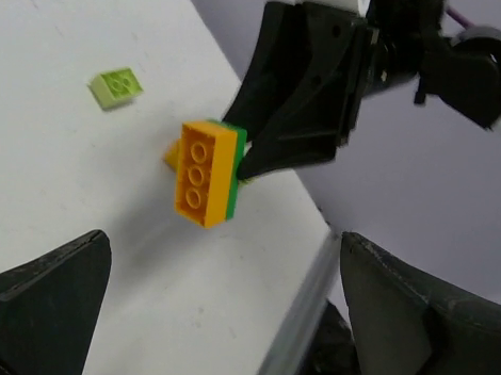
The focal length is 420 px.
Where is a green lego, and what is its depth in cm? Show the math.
Location: (114, 87)
Edge pixels: (108, 72), (123, 104)
Span in pixels = √((123 − 108)² + (104 − 72)²) = 35 px
Actual span ≈ 3.6 cm
Distance = focal length × actual span ÷ span in pixels = 420 × 3.6 ÷ 35 = 43.2 cm
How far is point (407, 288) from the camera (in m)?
0.091
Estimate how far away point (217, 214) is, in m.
0.277
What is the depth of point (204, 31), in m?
0.644
